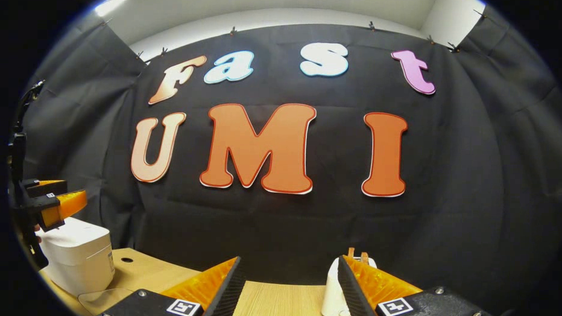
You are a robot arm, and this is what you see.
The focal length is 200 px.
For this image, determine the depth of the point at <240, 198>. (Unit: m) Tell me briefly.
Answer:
0.610 m, roughly.
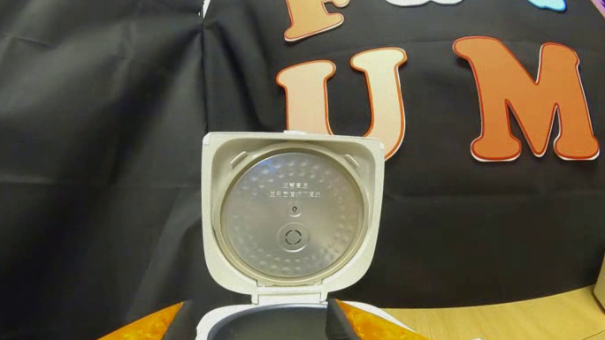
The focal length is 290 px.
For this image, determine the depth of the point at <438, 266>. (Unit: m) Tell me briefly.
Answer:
0.565 m, roughly.
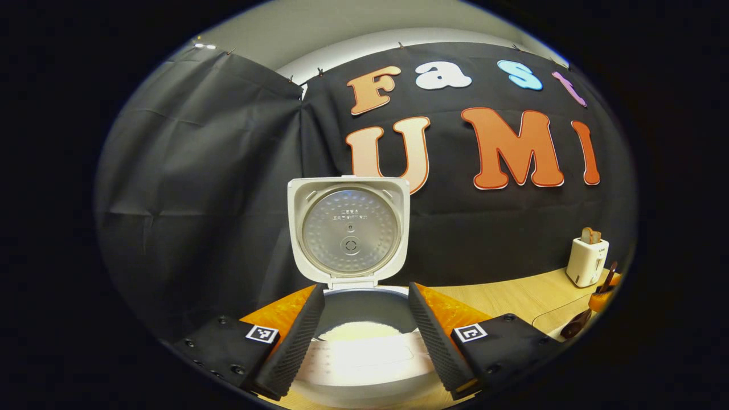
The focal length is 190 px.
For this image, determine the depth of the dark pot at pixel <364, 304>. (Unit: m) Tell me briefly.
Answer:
0.360 m, roughly.
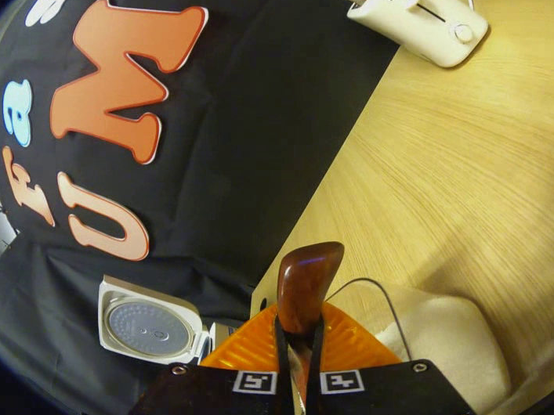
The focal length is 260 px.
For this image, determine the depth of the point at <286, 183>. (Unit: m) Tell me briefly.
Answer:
0.597 m, roughly.
